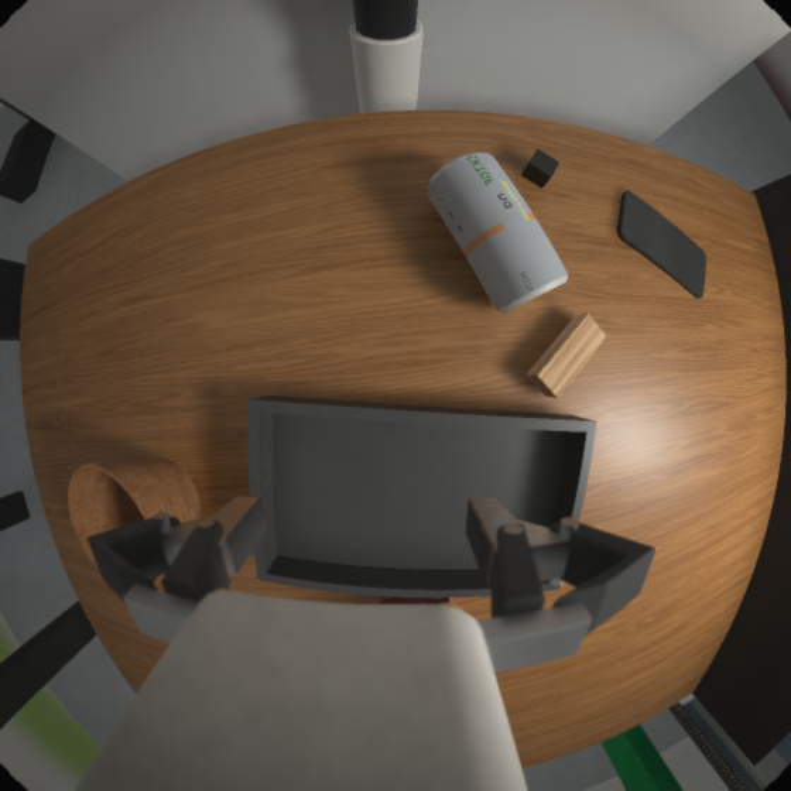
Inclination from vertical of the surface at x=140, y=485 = 5 degrees
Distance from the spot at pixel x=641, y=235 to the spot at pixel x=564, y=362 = 18.8 centimeters
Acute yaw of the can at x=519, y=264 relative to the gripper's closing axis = 62 degrees
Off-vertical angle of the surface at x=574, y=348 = 90 degrees
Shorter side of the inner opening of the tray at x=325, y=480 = 14.4 centimeters
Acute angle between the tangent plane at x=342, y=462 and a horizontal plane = 0 degrees
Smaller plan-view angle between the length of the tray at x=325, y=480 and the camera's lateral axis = 4 degrees
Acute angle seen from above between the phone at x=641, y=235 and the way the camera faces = 65 degrees
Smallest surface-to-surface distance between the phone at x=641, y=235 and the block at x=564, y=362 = 11.2 centimeters
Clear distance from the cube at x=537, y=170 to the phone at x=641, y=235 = 8.8 centimeters
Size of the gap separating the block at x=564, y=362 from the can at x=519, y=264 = 3.7 centimeters
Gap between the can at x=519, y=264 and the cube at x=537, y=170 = 4.4 centimeters
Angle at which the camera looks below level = 86 degrees
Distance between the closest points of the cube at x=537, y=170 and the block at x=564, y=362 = 13.3 centimeters
